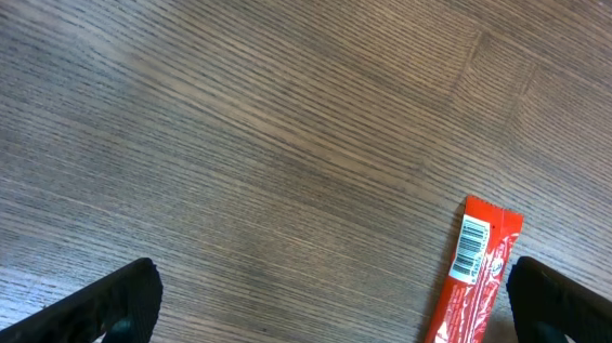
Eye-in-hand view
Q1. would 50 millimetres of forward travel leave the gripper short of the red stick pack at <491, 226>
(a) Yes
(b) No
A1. a

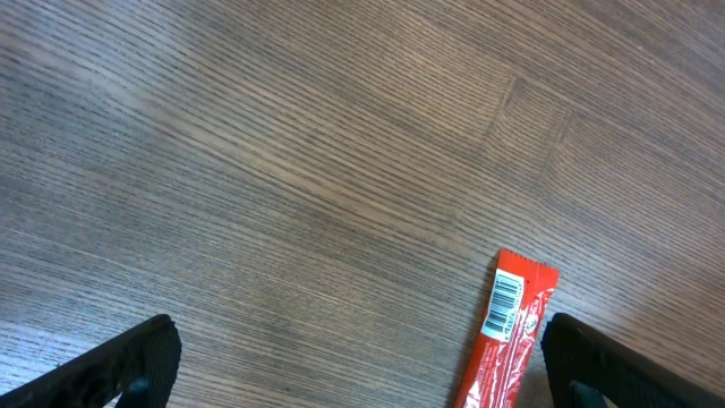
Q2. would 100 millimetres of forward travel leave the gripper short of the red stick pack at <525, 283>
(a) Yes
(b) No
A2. b

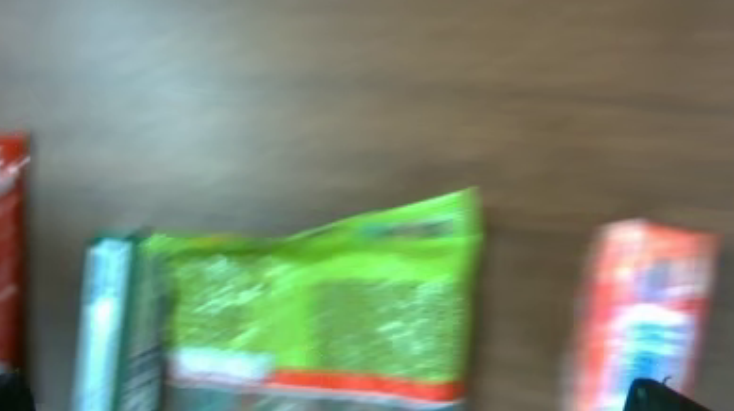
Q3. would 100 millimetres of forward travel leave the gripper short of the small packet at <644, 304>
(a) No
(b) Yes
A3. a

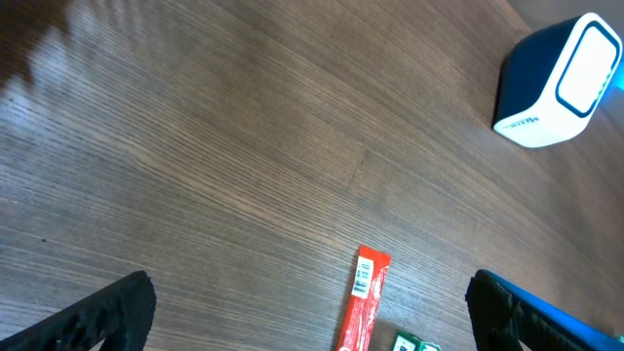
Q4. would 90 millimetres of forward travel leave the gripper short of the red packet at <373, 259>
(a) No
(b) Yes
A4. b

